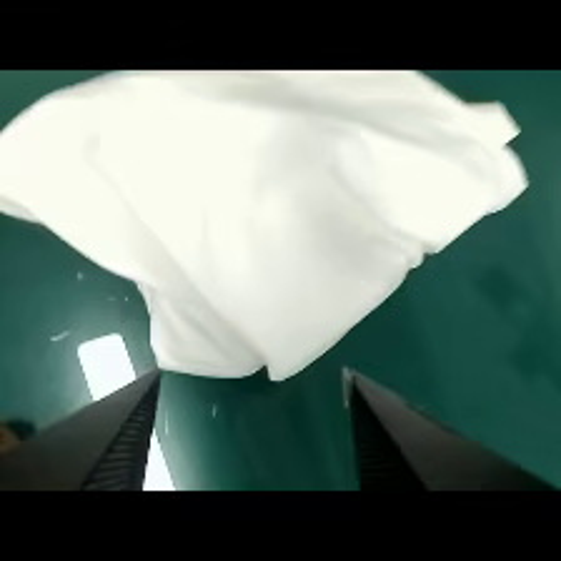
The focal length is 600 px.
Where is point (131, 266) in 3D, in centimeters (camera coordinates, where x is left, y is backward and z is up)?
(7.5, -34.6, 1.4)

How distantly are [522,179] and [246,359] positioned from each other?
20.3 cm

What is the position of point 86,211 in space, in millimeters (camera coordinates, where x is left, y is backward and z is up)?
(102, -350, 46)

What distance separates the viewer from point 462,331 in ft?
1.18

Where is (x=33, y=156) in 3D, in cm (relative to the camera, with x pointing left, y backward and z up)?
(13.2, -34.9, 7.8)

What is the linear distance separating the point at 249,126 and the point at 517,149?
17.1 centimetres

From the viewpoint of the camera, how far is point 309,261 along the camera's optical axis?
34.7 centimetres

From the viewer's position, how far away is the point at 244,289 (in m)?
0.34

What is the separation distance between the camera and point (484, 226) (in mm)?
370

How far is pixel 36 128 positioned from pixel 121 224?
0.07 meters

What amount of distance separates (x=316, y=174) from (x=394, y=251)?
64mm

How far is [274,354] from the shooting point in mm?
341

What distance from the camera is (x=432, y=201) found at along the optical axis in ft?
1.18

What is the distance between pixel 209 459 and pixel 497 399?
6.82 inches

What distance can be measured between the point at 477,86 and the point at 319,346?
0.20m

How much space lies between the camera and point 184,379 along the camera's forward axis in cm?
34.6

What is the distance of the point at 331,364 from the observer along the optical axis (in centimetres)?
35.3

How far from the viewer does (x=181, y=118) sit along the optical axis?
35.0 centimetres
